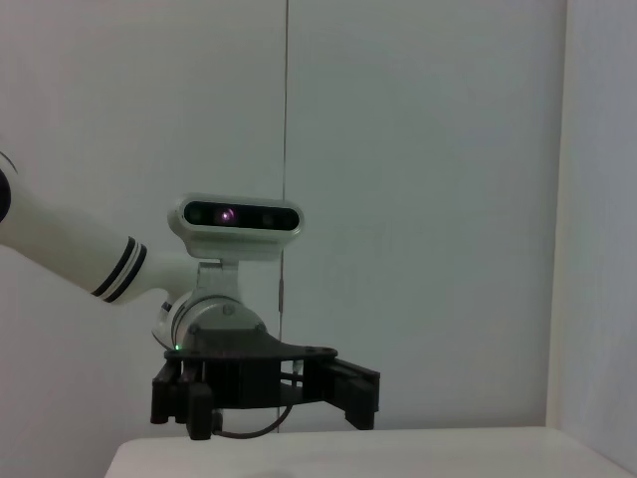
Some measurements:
Along the camera's viewing axis, the surface at (457, 137) is 0.736 m out.
The surface at (559, 75) has a depth from the camera of 0.756 m.
The camera sees the surface at (413, 459) at a depth of 0.646 m.
The 3D distance between the surface at (273, 298) and the surface at (30, 92) comes to 0.349 m.
The surface at (310, 332) sits 0.724 m from the camera.
